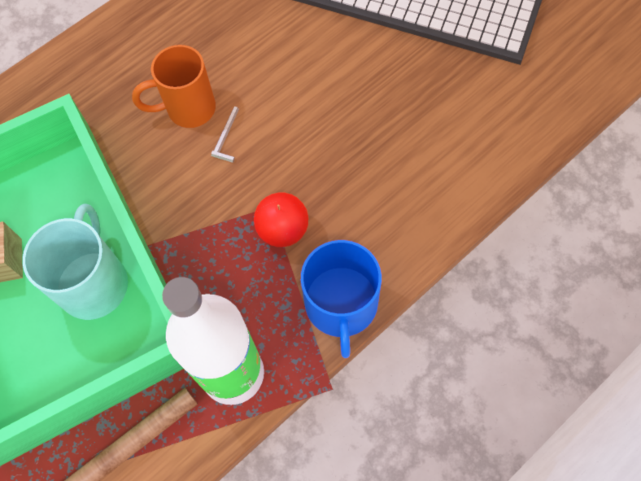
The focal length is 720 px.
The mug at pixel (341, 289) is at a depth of 0.902 meters.
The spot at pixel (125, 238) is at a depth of 0.938 meters.
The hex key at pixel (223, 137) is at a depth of 0.988 meters.
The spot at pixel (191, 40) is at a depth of 1.062 meters.
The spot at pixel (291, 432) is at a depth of 1.489 meters.
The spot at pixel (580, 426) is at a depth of 1.242 meters.
